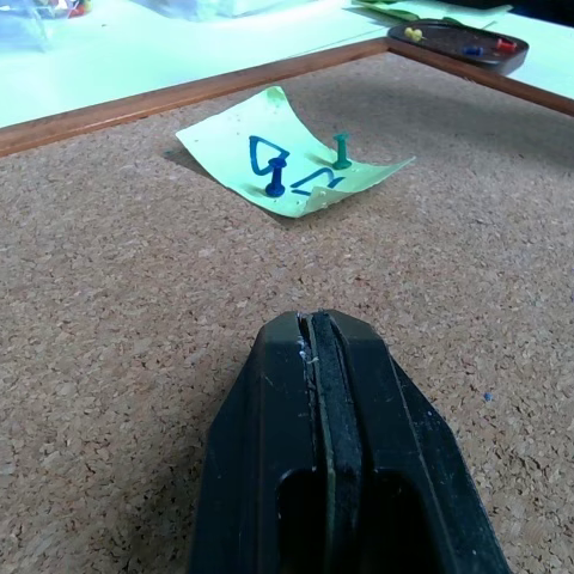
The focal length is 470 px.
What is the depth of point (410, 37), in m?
0.333
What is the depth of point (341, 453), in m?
0.061
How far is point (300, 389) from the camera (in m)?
0.069
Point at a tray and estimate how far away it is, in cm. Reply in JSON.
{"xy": [460, 44], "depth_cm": 33.0}
